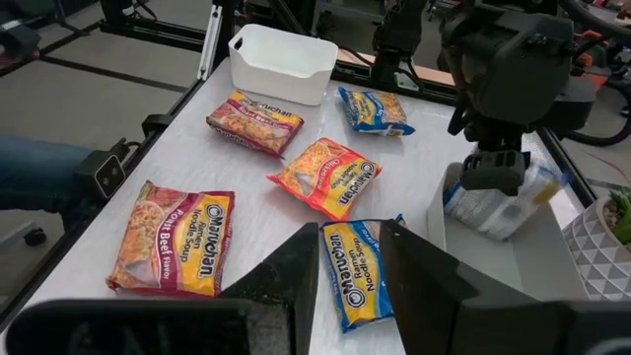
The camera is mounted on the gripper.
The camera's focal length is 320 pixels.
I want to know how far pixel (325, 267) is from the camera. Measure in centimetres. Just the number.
38.3

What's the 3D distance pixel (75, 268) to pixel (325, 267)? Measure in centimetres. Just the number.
26.7

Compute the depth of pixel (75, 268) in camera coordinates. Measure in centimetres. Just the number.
32.7

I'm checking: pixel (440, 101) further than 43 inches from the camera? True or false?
False

